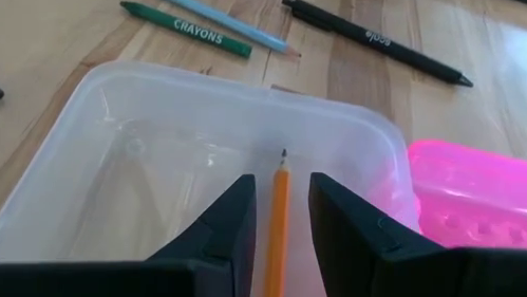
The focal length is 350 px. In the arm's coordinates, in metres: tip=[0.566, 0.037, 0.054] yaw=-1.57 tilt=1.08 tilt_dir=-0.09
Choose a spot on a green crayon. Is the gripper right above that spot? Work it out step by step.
Green crayon: pixel (139, 11)
Going straight down, the gripper lands at: (252, 245)
Error right in the picture ≈ -0.074 m
Error up in the picture ≈ 0.136 m
Picture right, in the arm's axes = (cos(yaw), sin(yaw)) = (cos(-1.57), sin(-1.57)) = (0.001, -1.000)
Picture up, in the arm's axes = (-sin(yaw), cos(yaw)) = (1.000, 0.001)
Move = error right * picture right + error up * picture up = -0.074 * (0.001, -1.000) + 0.136 * (1.000, 0.001) = (0.136, 0.074) m
New position = tip + move = (0.566, 0.037) + (0.136, 0.074) = (0.702, 0.111) m
Distance to move = sqrt(0.136^2 + 0.074^2) = 0.155 m
Lined up (within 0.02 m)? 0.155 >= 0.02, so no
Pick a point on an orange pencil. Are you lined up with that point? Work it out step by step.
Orange pencil: pixel (274, 296)
Going straight down, the gripper lands at: (252, 245)
Error right in the picture ≈ 0.007 m
Error up in the picture ≈ -0.020 m
Picture right, in the arm's axes = (cos(yaw), sin(yaw)) = (cos(-1.57), sin(-1.57)) = (0.001, -1.000)
Picture up, in the arm's axes = (-sin(yaw), cos(yaw)) = (1.000, 0.001)
Move = error right * picture right + error up * picture up = 0.007 * (0.001, -1.000) + (-0.020) * (1.000, 0.001) = (-0.020, -0.007) m
New position = tip + move = (0.566, 0.037) + (-0.020, -0.007) = (0.546, 0.030) m
Distance to move = sqrt((-0.020)^2 + (-0.007)^2) = 0.021 m
Lined up (within 0.02 m)? 0.021 >= 0.02, so no
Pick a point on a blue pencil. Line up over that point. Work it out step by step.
Blue pencil: pixel (228, 20)
Going straight down, the gripper lands at: (252, 245)
Error right in the picture ≈ -0.019 m
Error up in the picture ≈ 0.144 m
Picture right, in the arm's axes = (cos(yaw), sin(yaw)) = (cos(-1.57), sin(-1.57)) = (0.001, -1.000)
Picture up, in the arm's axes = (-sin(yaw), cos(yaw)) = (1.000, 0.001)
Move = error right * picture right + error up * picture up = -0.019 * (0.001, -1.000) + 0.144 * (1.000, 0.001) = (0.144, 0.019) m
New position = tip + move = (0.566, 0.037) + (0.144, 0.019) = (0.710, 0.056) m
Distance to move = sqrt(0.144^2 + 0.019^2) = 0.145 m
Lined up before moving (within 0.02 m)? 0.145 >= 0.02, so no
